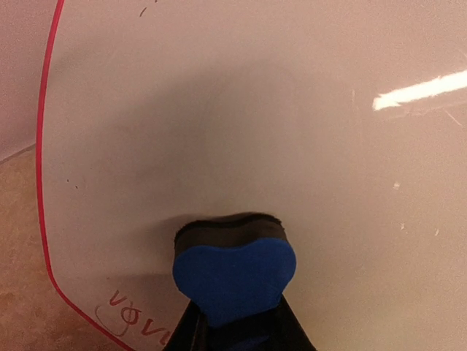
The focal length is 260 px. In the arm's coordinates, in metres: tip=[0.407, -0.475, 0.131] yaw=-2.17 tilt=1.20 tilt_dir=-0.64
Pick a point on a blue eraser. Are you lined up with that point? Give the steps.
Blue eraser: pixel (233, 281)
Spot straight below the gripper: (237, 303)
Error right in the picture ≈ -0.004 m
Error up in the picture ≈ 0.001 m
Picture right, in the arm's axes = (cos(yaw), sin(yaw)) = (cos(-2.17), sin(-2.17)) = (-0.564, -0.826)
Picture up, in the arm's axes = (-sin(yaw), cos(yaw)) = (0.826, -0.564)
Move = error right * picture right + error up * picture up = -0.004 * (-0.564, -0.826) + 0.001 * (0.826, -0.564) = (0.003, 0.003) m
Goal = tip + move = (0.407, -0.475) + (0.003, 0.003) = (0.410, -0.472) m
Distance to move = sqrt(0.003^2 + 0.003^2) = 0.004 m
Lined up (within 0.02 m)? 0.004 < 0.02, so yes
